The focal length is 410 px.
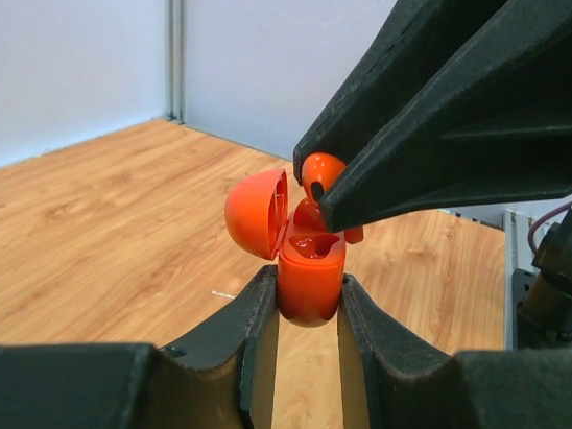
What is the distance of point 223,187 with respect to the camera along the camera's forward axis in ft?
2.147

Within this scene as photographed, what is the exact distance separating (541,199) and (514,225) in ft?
2.095

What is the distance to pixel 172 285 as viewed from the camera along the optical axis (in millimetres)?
445

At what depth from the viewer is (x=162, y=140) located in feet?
2.561

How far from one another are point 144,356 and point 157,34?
0.921 metres

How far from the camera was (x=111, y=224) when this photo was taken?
526 mm

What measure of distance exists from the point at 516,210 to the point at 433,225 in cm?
20.9

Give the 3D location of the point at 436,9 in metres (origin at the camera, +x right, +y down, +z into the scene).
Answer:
(0.039, -0.053, 0.104)

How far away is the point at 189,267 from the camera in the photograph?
18.61 inches

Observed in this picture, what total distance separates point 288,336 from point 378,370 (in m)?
0.353

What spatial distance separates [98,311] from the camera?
15.72 inches

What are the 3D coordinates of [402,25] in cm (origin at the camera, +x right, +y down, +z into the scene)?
(3.1, -5.0, 10.7)

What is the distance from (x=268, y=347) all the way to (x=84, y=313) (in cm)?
34.7

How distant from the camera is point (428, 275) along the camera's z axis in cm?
51.9

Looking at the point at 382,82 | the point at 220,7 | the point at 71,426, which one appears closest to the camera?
the point at 71,426

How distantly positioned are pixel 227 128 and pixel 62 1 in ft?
1.229

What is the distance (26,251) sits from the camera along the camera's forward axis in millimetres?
463

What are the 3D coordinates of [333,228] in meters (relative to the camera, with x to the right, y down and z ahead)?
(0.013, 0.004, 0.107)

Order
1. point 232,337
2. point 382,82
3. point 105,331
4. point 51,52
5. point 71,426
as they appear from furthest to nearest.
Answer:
point 51,52
point 105,331
point 382,82
point 232,337
point 71,426

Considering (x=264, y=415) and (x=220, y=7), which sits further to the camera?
(x=220, y=7)

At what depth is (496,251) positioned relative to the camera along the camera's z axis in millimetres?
594

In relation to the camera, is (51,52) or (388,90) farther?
(51,52)

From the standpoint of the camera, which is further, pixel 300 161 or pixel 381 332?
pixel 300 161
